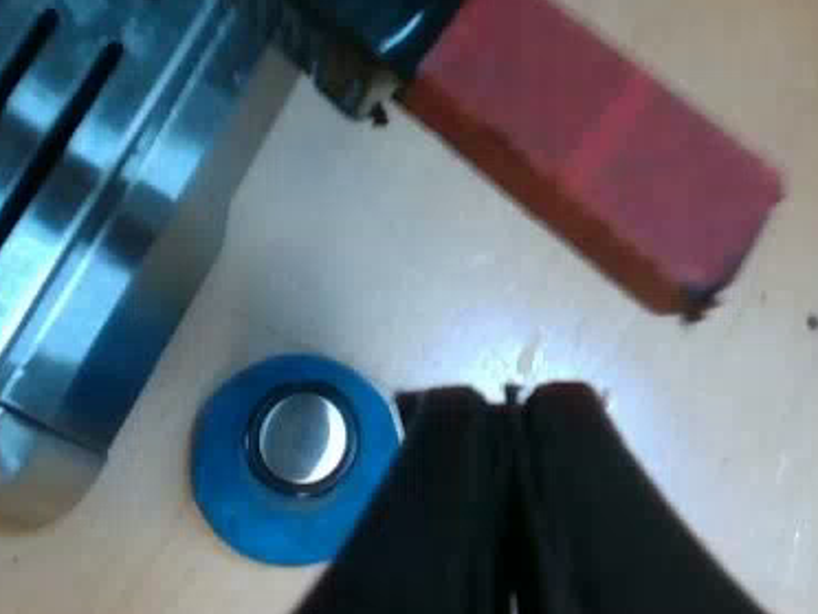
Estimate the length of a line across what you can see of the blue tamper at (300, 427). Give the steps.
Real size ≈ 4.9 cm
Edges: (240, 548), (333, 361)
Size in the image = √((333 - 240)² + (548 - 361)²) = 209 px
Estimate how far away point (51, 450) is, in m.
0.286
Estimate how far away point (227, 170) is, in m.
0.314
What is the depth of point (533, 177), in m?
0.164
